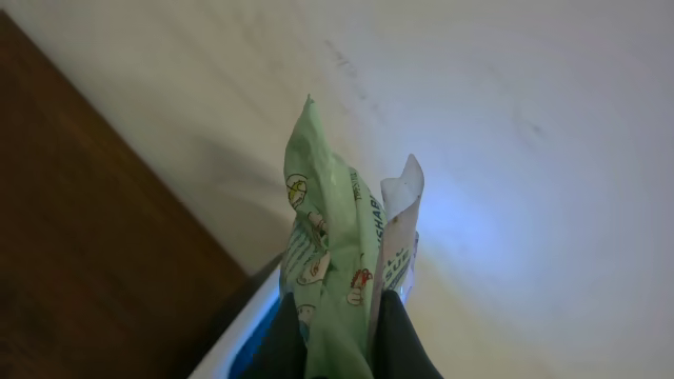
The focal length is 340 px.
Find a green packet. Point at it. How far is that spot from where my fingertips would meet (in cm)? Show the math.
Where the fingertips would meet: at (333, 314), depth ≈ 9.5 cm
Green packet: at (350, 253), depth ≈ 8.6 cm
Forward = object depth - fingertip depth = 8.6 - 9.5 = -0.9 cm
Right of the fingertips ≈ 0.4 cm
Down from the fingertips ≈ -1.9 cm
Distance = √(forward² + right² + down²) = √((-0.9)² + 0.4² + (-1.9)²) = 2.1 cm
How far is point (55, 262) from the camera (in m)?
0.156
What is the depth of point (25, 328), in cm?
13.6
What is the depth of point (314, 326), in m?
0.074
